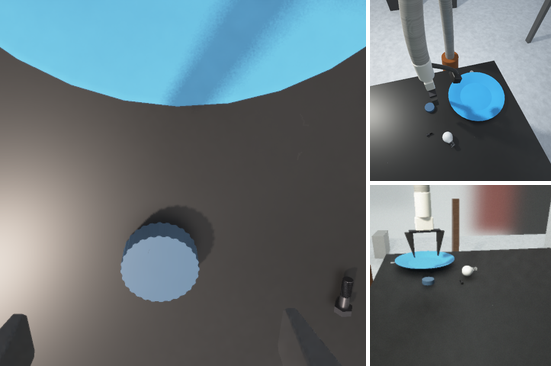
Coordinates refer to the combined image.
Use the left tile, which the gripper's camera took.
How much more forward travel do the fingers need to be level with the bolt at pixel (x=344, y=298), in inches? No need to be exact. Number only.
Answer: 3
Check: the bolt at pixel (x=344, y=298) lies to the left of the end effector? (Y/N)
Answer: N
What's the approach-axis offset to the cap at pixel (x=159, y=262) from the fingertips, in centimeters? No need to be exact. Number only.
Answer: 7
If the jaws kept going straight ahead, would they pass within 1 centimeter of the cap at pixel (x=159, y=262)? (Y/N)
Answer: N
